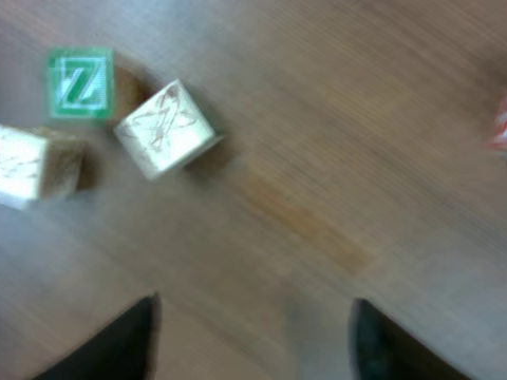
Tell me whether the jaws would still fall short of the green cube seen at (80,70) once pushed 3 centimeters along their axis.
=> yes
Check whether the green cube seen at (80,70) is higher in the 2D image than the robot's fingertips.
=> yes
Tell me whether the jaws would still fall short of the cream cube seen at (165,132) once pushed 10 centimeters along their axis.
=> no
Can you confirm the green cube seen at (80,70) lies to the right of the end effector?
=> no
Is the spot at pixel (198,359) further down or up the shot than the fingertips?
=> down
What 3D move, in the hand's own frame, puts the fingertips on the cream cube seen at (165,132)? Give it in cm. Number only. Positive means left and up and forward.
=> 3.9, 3.1, 7.4
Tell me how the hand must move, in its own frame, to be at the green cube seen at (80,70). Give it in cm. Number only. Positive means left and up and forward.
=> 7.7, 5.6, 8.5
